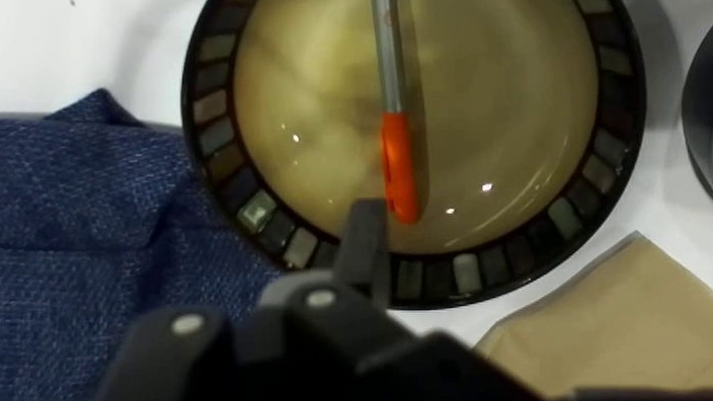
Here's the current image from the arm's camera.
**Question:** For this image, determine the depth of the point at x=337, y=130.
[a] 38.0 centimeters
[b] 12.7 centimeters
[c] 21.9 centimeters
**Answer:** a

**Question:** Does the point at x=675, y=243 appear closer to the camera than the point at x=145, y=365 in this picture?
[a] Yes
[b] No
**Answer:** b

**Question:** Please identify which of the point at x=612, y=126 and the point at x=663, y=178 is nearest the camera.
[a] the point at x=612, y=126
[b] the point at x=663, y=178
**Answer:** a

**Question:** What depth does the camera see the point at x=484, y=16 at?
[a] 18.5 centimeters
[b] 34.4 centimeters
**Answer:** b

**Question:** Guess how far the point at x=696, y=144 is from the lens.
[a] 19.2 centimeters
[b] 10.3 centimeters
[c] 5.6 centimeters
[d] 35.7 centimeters
**Answer:** d

